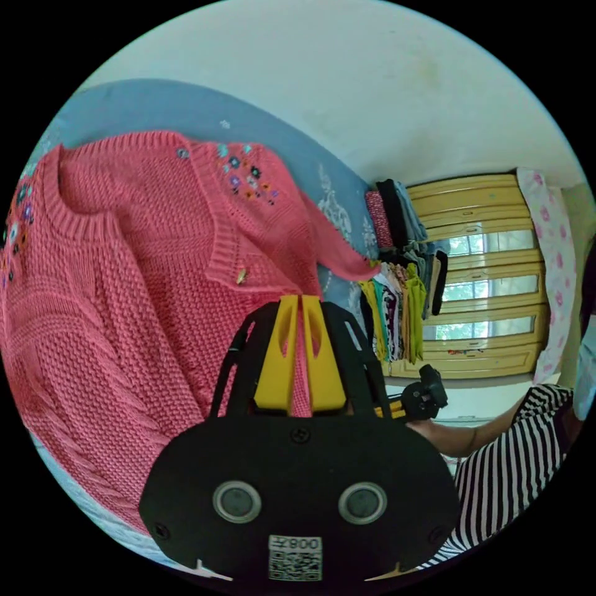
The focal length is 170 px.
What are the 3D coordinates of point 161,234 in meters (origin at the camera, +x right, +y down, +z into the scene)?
(-0.154, -0.076, 0.146)

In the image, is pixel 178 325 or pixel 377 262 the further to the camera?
pixel 377 262

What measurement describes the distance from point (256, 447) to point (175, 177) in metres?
0.265

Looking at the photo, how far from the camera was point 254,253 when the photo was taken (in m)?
0.214

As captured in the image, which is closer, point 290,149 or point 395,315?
point 290,149

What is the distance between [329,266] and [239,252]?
26.3 centimetres

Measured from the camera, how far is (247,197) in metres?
0.228

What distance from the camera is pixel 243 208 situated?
21.8cm

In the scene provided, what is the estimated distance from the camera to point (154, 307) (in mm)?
144

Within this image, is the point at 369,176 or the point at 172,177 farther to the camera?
the point at 369,176

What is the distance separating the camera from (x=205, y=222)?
0.186 m

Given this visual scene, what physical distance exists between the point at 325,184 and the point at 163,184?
0.456m

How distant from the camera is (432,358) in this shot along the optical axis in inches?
58.09

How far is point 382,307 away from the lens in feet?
1.899

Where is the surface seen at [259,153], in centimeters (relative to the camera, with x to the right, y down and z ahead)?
(-7.2, -26.4, 23.3)

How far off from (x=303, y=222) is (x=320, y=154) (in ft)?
1.281

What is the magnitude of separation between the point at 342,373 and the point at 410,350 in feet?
2.153

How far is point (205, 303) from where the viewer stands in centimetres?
19.1

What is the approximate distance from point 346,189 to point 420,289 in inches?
18.50

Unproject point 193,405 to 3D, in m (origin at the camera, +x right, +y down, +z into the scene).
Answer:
(-0.131, 0.123, 0.167)

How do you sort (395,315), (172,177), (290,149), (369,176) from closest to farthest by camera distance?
1. (172,177)
2. (290,149)
3. (395,315)
4. (369,176)

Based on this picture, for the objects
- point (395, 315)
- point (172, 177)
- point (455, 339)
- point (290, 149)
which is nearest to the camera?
point (172, 177)

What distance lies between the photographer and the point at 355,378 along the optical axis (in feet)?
0.231
